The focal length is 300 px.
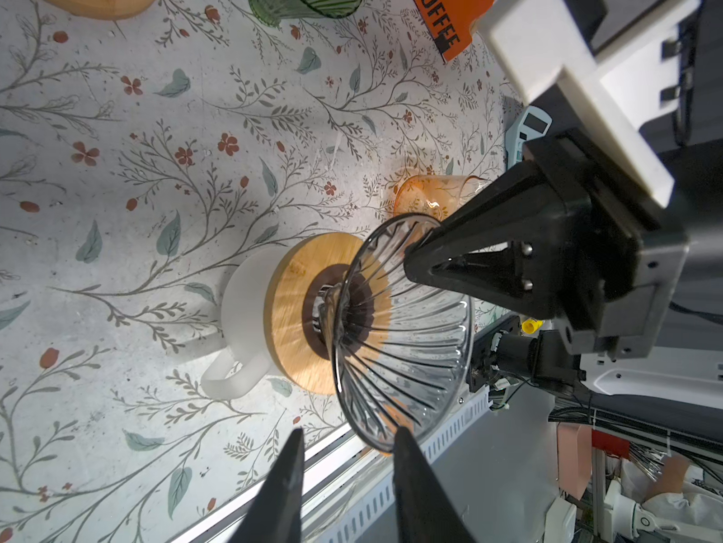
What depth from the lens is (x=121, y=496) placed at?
201 millimetres

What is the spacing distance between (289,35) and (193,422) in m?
0.327

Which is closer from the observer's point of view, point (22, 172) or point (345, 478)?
point (22, 172)

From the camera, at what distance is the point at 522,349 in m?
0.510

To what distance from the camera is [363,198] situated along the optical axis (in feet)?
1.143

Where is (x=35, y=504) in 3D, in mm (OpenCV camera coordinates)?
(-195, 130, 173)

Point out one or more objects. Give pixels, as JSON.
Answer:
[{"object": "dripper", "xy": [403, 338]}, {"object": "mug", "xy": [243, 301]}]

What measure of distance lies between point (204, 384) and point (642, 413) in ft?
2.788

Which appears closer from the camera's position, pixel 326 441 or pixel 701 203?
pixel 701 203

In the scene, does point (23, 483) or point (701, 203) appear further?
point (23, 483)

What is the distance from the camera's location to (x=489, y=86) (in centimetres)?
54.2

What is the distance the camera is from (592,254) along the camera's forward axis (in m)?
0.132

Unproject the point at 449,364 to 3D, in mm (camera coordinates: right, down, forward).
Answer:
(53, 52, 186)

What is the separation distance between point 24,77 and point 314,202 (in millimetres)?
205

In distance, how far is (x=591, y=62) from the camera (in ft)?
0.340

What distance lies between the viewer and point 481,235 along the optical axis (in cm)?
15.0

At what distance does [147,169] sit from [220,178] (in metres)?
0.050

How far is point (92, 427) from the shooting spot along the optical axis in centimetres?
19.1
